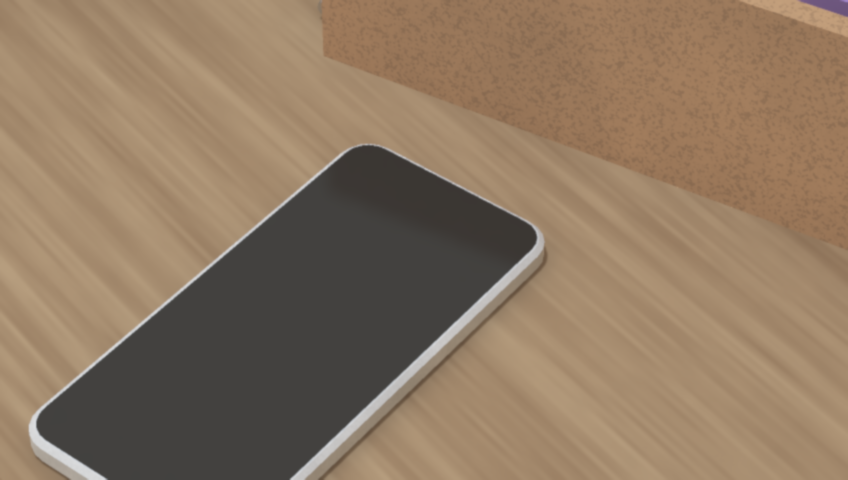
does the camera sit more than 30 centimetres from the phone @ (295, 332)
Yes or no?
Yes

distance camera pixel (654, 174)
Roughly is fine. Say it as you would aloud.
Seventy-one centimetres

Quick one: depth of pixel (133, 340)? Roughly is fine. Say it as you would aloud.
Sixty-six centimetres

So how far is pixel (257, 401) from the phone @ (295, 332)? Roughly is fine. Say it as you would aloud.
Three centimetres

